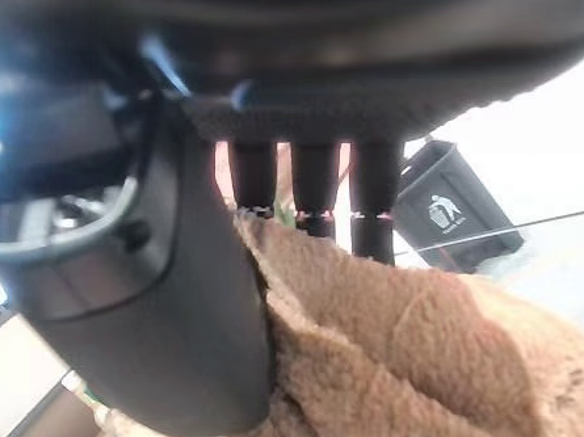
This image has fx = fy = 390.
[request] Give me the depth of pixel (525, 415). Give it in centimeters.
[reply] I'd say 7.3 centimeters.
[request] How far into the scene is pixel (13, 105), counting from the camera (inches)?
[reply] Around 2.0 inches.
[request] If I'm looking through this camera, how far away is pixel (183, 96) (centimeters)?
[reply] The camera is 5.9 centimeters from pixel (183, 96).
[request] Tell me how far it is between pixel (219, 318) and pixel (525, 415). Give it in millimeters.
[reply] It's about 60 millimeters.
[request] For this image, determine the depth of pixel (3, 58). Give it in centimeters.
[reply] The camera is 4.8 centimeters from pixel (3, 58).
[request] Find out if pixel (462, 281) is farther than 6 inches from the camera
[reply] no
